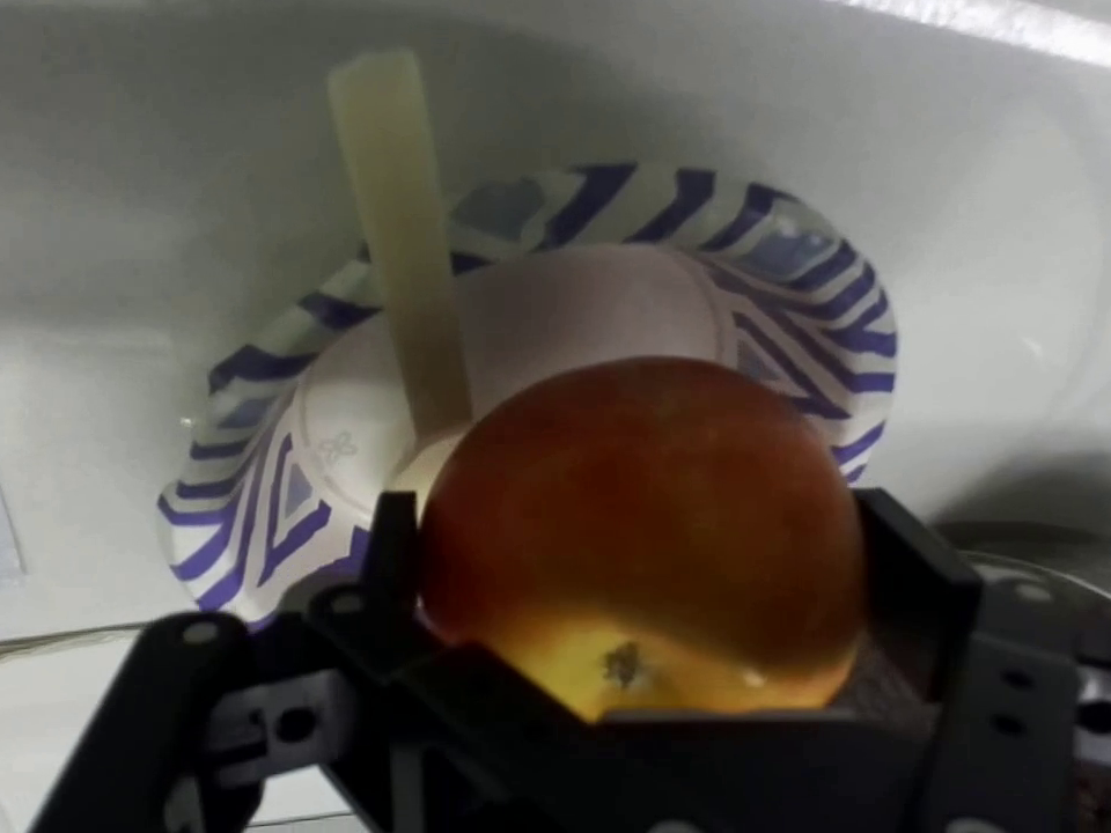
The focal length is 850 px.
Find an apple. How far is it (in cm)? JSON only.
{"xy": [645, 539], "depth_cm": 12.6}
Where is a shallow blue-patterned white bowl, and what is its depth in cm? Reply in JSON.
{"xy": [649, 308], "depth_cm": 18.4}
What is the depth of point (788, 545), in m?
0.13
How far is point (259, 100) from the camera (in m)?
0.14
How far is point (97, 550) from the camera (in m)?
0.21
